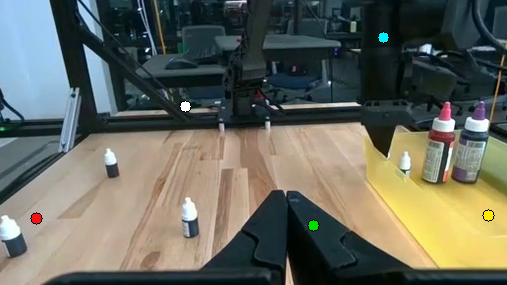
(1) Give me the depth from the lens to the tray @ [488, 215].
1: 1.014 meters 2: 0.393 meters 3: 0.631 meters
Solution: 2
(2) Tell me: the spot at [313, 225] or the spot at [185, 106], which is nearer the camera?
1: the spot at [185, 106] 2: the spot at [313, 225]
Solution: 2
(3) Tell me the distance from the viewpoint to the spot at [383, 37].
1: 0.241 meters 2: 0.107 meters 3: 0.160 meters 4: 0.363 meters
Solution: 4
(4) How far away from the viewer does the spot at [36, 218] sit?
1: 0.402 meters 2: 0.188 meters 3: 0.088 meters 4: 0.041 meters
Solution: 1
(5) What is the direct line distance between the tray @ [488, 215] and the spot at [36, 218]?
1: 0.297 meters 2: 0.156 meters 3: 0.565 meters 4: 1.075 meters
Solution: 3
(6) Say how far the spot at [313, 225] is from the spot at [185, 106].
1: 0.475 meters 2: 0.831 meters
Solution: 2
